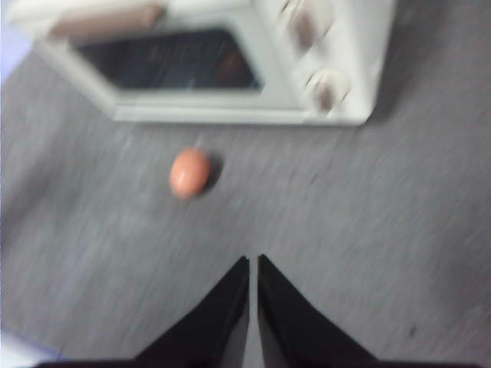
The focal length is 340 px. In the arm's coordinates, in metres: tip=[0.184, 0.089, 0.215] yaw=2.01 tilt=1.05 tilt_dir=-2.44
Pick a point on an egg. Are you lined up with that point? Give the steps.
Egg: at (188, 173)
Spot straight below the gripper: (353, 358)
Error right in the image ≈ -0.143 m
Error up in the image ≈ 0.185 m
Image right, in the arm's axes = (cos(yaw), sin(yaw)) = (cos(2.01), sin(2.01)) = (-0.425, 0.905)
Image up, in the arm's axes = (-sin(yaw), cos(yaw)) = (-0.905, -0.425)
Move = error right * image right + error up * image up = -0.143 * (-0.425, 0.905) + 0.185 * (-0.905, -0.425) = (-0.107, -0.208) m
Target = tip + move = (0.184, 0.089) + (-0.107, -0.208) = (0.077, -0.119) m
Length of the move = sqrt((-0.107)^2 + (-0.208)^2) = 0.234 m
Lined up (within 0.02 m)? 0.234 >= 0.02, so no
